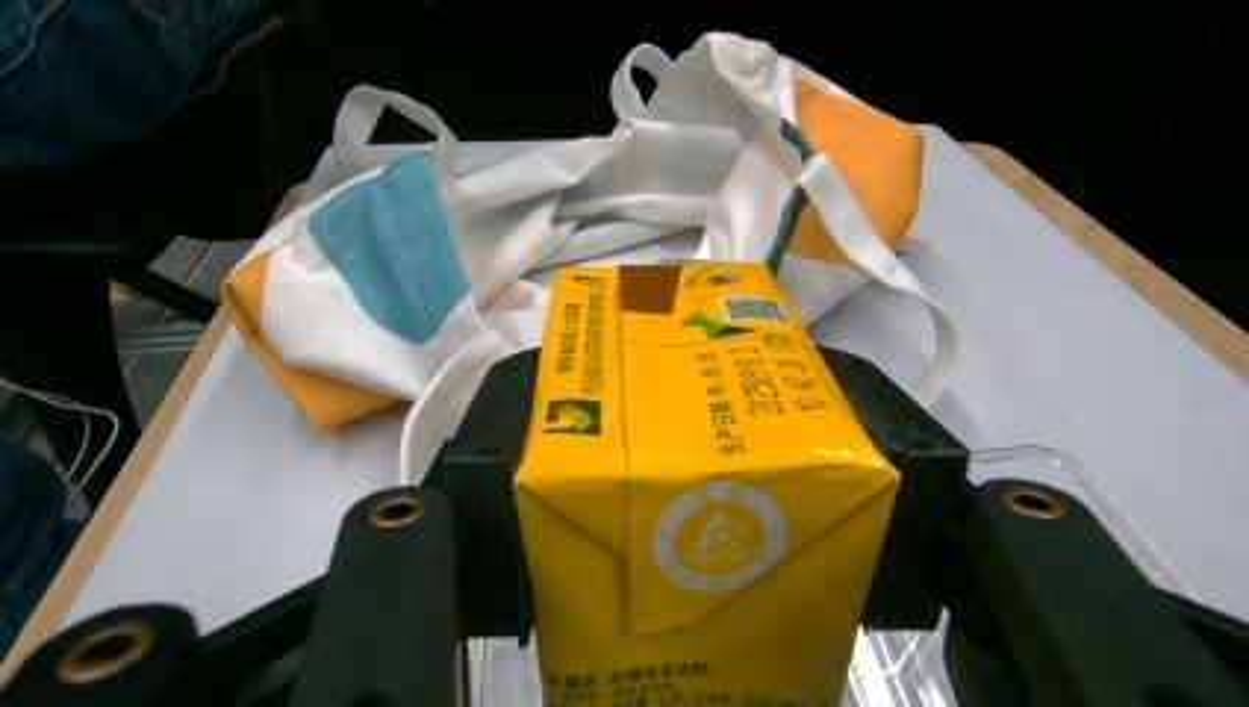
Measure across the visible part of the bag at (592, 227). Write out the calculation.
Real span ≈ 31.2 cm
Opposite edges: (258, 242), (914, 213)
Apparent span = √((914 − 258)² + (242 − 213)²) = 657 px
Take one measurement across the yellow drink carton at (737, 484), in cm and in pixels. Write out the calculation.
Real span ≈ 4.0 cm
Opposite edges: (516, 484), (896, 484)
Apparent span = 896 − 516 = 380 px
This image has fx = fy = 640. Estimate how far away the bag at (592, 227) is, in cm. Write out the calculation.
Distance from the camera = focal length × real span / apparent span = 640 × 31.2 / 657 = 30.4 cm
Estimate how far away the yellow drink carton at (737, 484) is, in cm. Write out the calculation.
Distance from the camera = focal length × real span / apparent span = 640 × 4.0 / 380 = 6.7 cm
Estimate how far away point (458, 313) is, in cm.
22.2
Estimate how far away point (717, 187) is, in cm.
37.1
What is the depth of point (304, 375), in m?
0.27
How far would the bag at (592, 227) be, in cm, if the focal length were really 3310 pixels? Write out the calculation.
Distance from the camera = focal length × real span / apparent span = 3310 × 31.2 / 657 = 157.2 cm
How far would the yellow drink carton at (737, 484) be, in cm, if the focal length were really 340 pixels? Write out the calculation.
Distance from the camera = focal length × real span / apparent span = 340 × 4.0 / 380 = 3.6 cm
